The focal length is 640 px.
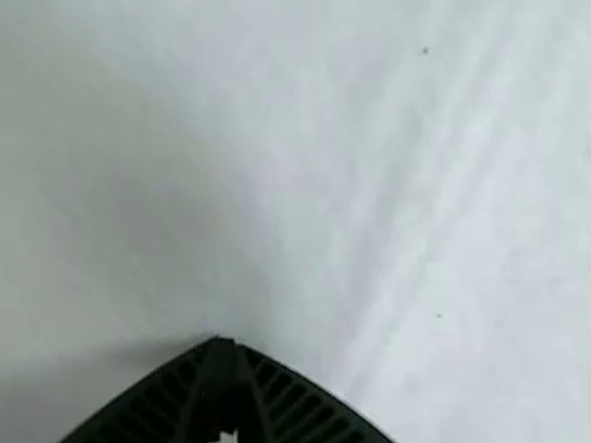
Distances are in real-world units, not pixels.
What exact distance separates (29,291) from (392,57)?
0.080 m

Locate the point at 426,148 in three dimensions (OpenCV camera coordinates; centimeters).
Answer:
(2.3, -1.3, 11.3)

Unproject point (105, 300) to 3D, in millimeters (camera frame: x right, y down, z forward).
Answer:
(-37, 15, 122)

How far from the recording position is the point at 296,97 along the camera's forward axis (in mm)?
112

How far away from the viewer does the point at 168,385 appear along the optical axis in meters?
0.111

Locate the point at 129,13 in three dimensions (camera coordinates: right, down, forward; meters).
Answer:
(-0.028, -0.035, 0.109)

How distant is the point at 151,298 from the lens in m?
0.121

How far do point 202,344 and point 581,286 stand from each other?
0.070 m

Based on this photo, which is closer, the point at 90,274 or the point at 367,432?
the point at 367,432

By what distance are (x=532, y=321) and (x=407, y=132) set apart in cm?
4.2

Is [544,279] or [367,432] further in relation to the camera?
[544,279]

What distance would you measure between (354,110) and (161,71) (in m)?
0.034

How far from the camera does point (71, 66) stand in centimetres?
11.2

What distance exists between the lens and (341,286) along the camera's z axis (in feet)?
0.392

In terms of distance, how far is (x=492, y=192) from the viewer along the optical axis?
115 mm

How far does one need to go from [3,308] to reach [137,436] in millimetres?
46

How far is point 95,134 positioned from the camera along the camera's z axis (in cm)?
11.4

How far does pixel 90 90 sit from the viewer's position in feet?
0.369

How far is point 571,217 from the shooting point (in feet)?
0.378

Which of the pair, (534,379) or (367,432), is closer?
(367,432)

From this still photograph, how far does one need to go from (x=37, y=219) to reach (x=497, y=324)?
0.288ft
